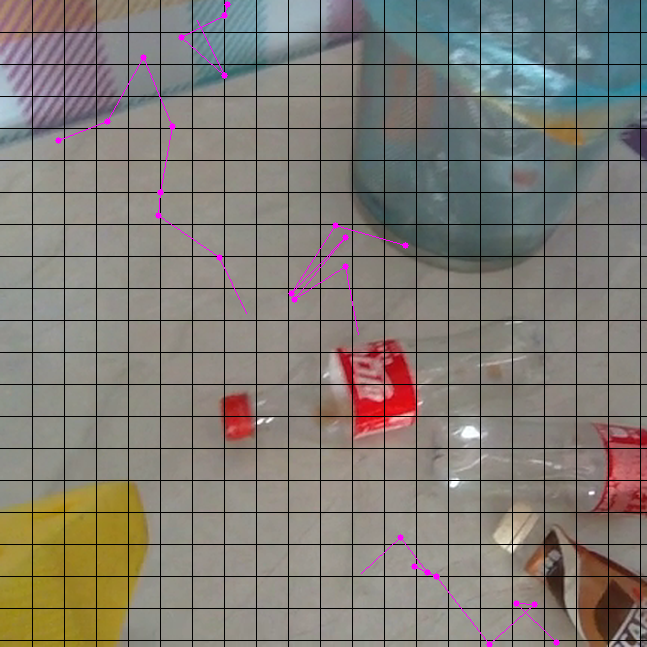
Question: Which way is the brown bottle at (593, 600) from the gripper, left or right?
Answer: Right.

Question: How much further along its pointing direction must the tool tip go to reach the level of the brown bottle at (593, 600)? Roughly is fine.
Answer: Approx. 17cm.

